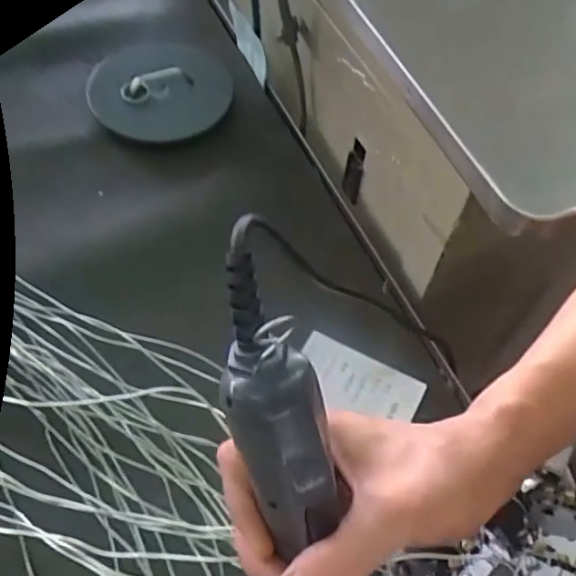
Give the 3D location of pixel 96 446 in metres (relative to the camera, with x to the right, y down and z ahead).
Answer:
(-0.130, 0.107, 0.419)

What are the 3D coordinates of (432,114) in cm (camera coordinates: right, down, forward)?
(9.5, -11.4, 40.6)

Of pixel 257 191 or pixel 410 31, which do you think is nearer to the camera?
pixel 257 191

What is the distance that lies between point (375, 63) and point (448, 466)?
1.130 feet

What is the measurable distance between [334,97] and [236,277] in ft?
1.414

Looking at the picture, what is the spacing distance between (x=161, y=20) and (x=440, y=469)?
2.124 ft

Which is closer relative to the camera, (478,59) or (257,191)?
(257,191)

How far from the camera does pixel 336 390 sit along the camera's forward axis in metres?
0.511

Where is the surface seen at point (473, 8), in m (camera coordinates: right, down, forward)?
(0.213, -0.321, 0.711)

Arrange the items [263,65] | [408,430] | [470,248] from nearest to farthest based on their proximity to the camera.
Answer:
1. [408,430]
2. [470,248]
3. [263,65]

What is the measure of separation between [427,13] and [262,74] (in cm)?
22.4

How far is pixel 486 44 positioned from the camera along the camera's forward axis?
0.785 metres

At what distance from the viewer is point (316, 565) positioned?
0.233 metres

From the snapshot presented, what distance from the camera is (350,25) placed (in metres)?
0.504

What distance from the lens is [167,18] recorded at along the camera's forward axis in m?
0.726

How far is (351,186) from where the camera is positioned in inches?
23.72

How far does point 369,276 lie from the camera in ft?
1.944

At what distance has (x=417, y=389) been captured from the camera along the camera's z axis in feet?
1.650

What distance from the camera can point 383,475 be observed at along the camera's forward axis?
0.252 metres

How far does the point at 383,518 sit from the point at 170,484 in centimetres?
20.6

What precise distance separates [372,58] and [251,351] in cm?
35.3

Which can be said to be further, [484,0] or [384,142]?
[484,0]

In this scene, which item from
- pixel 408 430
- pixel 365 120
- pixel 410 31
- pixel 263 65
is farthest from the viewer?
pixel 410 31
